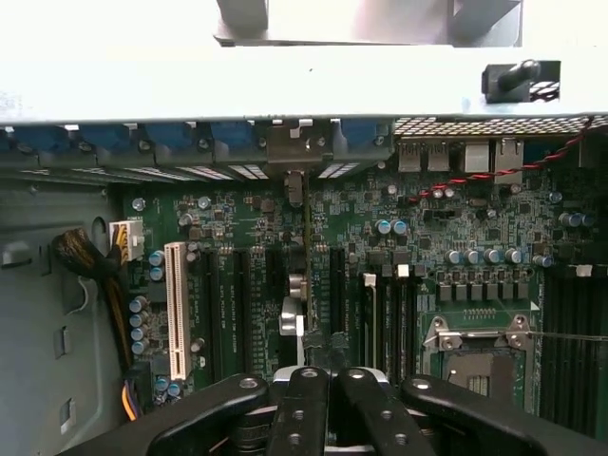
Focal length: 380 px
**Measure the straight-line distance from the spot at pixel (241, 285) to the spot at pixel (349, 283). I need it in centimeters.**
Approximately 6.9 cm

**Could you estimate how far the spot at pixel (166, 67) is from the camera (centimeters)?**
Approximately 8.7 cm

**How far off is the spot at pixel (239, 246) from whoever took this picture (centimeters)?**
Approximately 24.2 cm

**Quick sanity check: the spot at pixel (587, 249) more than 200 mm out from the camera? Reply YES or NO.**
YES

